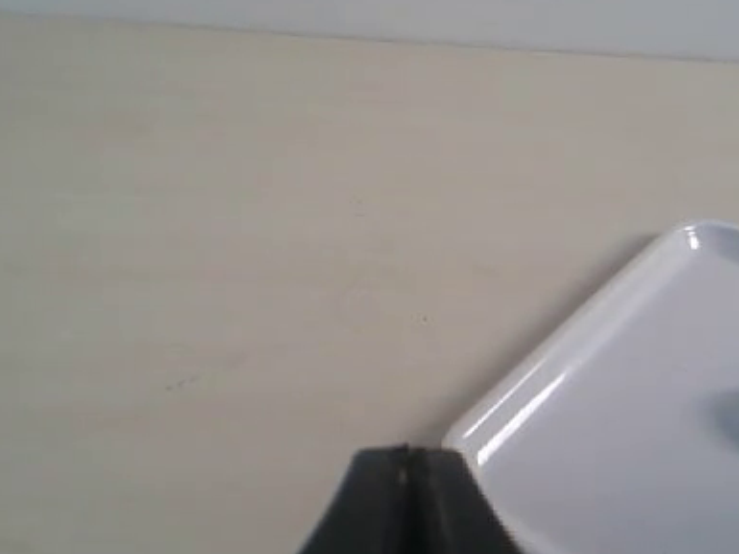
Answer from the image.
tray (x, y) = (603,332)
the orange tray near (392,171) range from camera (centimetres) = Not in this picture
